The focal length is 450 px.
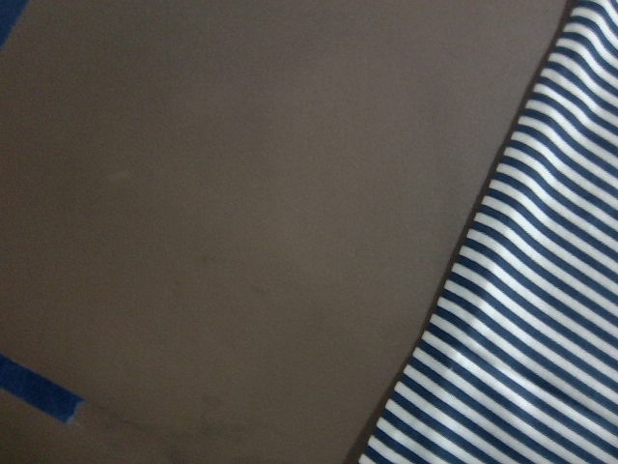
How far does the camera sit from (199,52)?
165 millimetres

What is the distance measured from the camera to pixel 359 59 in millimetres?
163

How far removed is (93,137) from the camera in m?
0.162

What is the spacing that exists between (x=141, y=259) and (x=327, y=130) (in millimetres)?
80

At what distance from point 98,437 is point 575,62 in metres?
0.212

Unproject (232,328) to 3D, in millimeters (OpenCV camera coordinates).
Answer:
(-27, 32, 155)

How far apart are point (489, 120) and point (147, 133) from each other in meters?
0.123

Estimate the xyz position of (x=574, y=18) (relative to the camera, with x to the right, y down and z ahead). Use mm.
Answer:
(96, -78, 162)

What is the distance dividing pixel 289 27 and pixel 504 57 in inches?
3.11

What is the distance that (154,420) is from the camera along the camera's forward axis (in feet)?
0.501

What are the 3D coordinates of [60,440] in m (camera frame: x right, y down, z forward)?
(-0.085, 0.070, 0.152)

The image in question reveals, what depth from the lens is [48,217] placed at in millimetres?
160

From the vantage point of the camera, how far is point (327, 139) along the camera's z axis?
0.161 meters

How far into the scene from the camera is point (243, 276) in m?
0.157

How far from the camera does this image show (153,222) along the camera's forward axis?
159 millimetres

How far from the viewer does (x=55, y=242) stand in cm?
15.9

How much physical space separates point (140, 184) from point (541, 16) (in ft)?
0.517

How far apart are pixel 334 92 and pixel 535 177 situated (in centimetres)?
7.7
